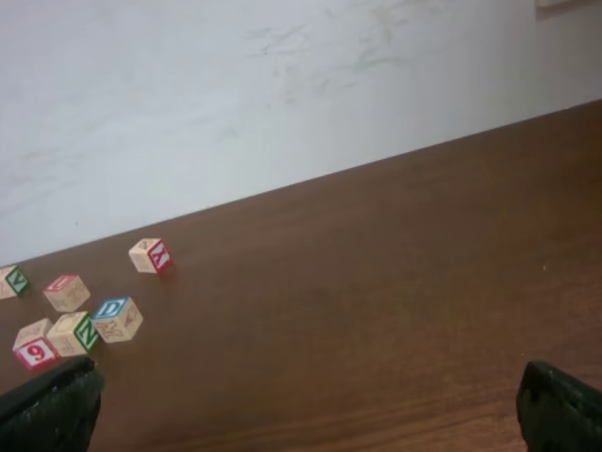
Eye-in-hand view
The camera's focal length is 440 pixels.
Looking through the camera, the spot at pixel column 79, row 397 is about 9 centimetres away.
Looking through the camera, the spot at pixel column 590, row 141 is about 50 centimetres away.
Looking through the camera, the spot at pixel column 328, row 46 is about 54 centimetres away.
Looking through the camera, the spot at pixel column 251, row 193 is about 64 centimetres away.
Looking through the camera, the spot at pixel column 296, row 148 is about 61 centimetres away.
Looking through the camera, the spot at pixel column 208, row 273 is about 48 centimetres away.
